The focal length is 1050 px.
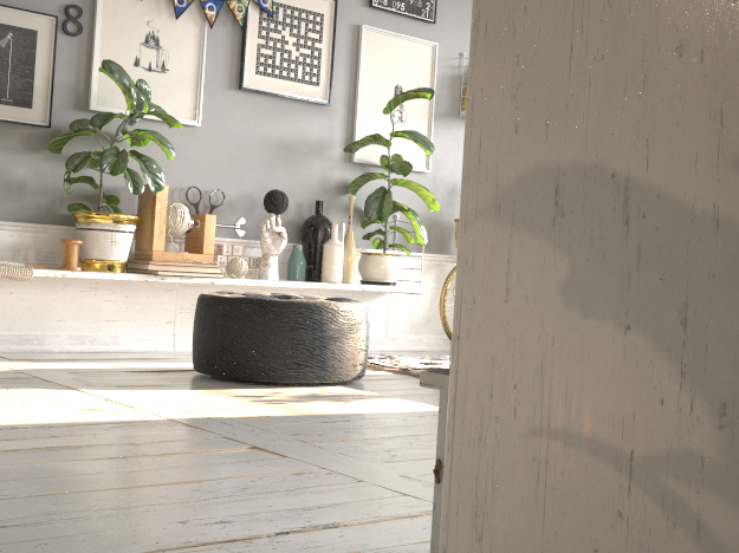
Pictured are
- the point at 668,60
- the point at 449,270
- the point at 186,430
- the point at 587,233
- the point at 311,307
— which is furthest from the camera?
the point at 449,270

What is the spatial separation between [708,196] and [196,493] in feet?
4.85

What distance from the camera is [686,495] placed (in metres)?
0.99

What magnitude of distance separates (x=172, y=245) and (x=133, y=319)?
42 cm

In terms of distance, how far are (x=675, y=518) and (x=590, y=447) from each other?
124mm

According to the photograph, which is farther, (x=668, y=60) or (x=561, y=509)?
(x=561, y=509)

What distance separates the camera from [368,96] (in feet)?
20.1

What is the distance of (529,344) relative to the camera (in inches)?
46.1

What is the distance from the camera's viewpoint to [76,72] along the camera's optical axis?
5115 millimetres

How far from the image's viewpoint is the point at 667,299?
102 cm

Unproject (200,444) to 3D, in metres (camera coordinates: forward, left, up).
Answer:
(2.75, 0.43, -0.43)

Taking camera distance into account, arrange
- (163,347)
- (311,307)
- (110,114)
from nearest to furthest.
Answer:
(311,307) → (110,114) → (163,347)

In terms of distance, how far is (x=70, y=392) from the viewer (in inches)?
143

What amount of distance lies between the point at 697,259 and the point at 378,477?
1.54 m

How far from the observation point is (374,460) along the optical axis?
2.65 metres

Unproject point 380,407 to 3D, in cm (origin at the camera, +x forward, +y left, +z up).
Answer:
(367, -4, -46)

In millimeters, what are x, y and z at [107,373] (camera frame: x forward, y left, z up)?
(4273, 1039, -387)

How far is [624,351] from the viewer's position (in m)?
1.06

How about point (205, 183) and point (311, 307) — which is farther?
point (205, 183)

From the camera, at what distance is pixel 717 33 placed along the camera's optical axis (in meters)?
0.98

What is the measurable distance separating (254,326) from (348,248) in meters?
1.76

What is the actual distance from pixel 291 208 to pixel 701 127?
4.93 metres

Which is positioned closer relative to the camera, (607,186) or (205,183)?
(607,186)
